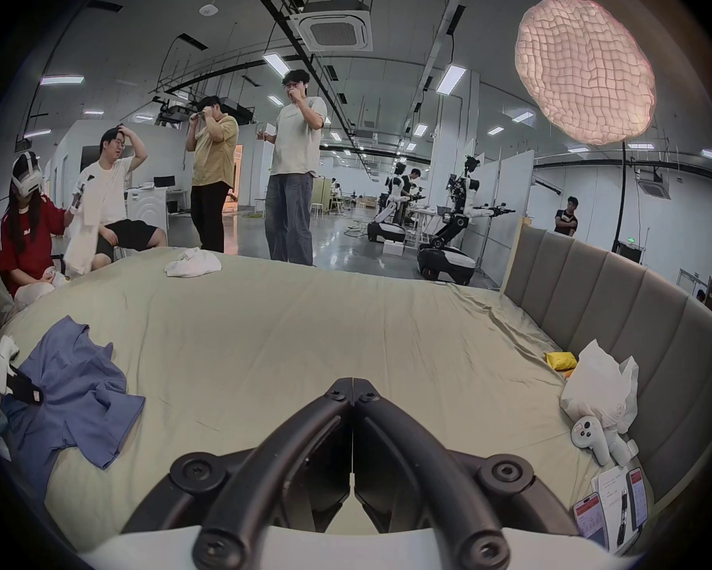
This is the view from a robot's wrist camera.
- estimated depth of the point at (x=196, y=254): 0.75 meters.
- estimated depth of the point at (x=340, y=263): 2.72 meters.
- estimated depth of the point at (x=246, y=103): 4.79 meters.
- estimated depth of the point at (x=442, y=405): 0.35 meters.
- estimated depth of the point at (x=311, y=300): 0.66 meters.
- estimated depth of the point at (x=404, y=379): 0.41 meters.
